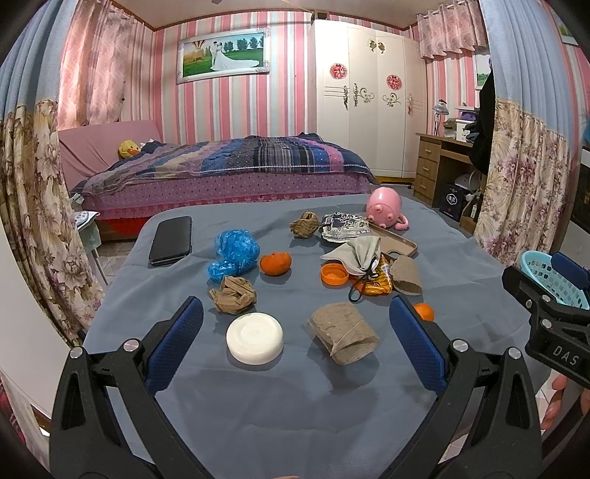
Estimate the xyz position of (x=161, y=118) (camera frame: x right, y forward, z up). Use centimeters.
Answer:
(-195.6, 261.8, 170.4)

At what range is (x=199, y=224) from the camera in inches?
18.28

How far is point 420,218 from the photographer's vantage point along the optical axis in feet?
1.646

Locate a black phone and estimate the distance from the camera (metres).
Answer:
(170, 240), 0.382 metres

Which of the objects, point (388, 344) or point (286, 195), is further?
point (286, 195)

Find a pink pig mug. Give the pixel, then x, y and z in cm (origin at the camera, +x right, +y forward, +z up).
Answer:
(385, 209), at (18.4, 43.3, 5.2)

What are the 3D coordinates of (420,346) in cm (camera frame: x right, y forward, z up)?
(5.0, 7.3, -4.5)

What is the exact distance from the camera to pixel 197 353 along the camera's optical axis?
0.204 metres

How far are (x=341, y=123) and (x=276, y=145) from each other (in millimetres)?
1386

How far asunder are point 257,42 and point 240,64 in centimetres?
42.8

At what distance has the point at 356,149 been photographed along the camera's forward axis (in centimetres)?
260.7

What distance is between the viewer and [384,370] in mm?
185

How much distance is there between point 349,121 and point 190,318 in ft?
9.272

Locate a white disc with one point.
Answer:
(256,336)

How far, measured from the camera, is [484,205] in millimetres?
775

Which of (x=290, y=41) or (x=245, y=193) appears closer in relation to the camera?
(x=245, y=193)

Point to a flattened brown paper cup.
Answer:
(342, 334)

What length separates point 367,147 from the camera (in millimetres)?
2608

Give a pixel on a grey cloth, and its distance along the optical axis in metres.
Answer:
(355,250), 0.335 metres

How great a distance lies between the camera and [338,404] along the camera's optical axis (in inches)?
6.21

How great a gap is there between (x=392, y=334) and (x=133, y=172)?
1.621 meters

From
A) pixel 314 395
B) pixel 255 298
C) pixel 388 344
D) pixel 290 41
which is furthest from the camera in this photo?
pixel 290 41

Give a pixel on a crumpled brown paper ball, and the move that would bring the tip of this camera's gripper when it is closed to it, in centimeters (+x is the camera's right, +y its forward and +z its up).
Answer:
(232, 293), offset (-7.0, 11.7, -3.3)
